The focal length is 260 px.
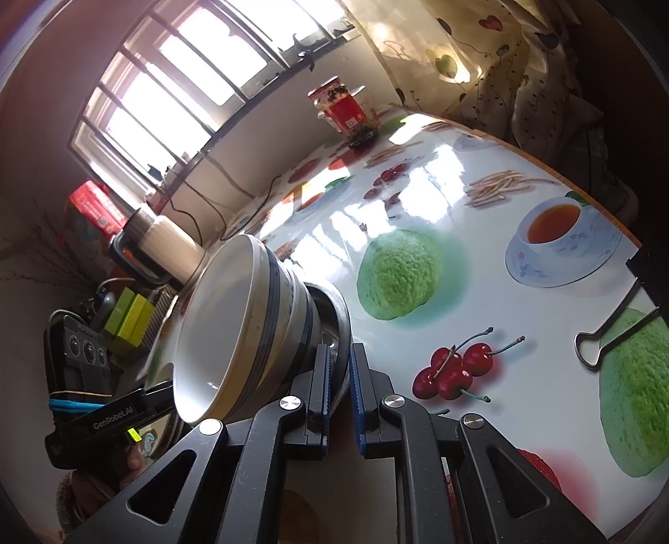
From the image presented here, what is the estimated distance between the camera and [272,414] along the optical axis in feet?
0.236

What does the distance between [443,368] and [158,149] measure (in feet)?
2.965

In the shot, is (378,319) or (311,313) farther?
(378,319)

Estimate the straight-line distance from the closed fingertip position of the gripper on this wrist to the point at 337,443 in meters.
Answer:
0.063

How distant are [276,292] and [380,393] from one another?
0.186ft

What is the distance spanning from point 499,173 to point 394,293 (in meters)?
0.144

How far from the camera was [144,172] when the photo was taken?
617mm

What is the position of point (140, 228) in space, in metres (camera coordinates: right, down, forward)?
(-0.453, -0.130, 0.467)

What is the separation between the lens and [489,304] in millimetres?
131

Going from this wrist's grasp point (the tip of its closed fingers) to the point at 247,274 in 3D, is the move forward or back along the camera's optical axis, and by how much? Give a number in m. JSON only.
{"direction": "forward", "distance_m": 0.032}

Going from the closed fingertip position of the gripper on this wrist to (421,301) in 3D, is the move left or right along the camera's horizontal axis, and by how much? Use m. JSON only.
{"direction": "right", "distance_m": 0.057}

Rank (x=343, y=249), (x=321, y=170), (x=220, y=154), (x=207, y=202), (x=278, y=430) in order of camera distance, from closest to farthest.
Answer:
(x=278, y=430)
(x=343, y=249)
(x=321, y=170)
(x=220, y=154)
(x=207, y=202)

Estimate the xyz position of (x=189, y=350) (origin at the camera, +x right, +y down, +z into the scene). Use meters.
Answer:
(-0.102, 0.046, 0.157)

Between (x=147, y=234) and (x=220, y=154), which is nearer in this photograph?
(x=147, y=234)

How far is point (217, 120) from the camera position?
0.597 m

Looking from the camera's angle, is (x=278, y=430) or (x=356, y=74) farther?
(x=356, y=74)

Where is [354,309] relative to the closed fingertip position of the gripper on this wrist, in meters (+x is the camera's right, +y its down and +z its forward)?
(0.015, -0.017, 0.069)

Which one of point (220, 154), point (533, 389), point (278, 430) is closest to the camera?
point (278, 430)

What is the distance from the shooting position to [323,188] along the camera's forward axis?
390 millimetres

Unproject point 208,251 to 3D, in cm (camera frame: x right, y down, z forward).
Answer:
(-35.1, -9.3, 65.8)

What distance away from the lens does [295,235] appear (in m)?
0.343

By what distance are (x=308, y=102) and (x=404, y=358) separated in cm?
64.9

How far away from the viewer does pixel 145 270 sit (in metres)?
0.480

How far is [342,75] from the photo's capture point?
1.592ft

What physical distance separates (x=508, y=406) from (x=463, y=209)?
0.150 m

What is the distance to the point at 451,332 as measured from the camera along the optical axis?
0.452 ft

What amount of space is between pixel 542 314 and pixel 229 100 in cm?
83.2
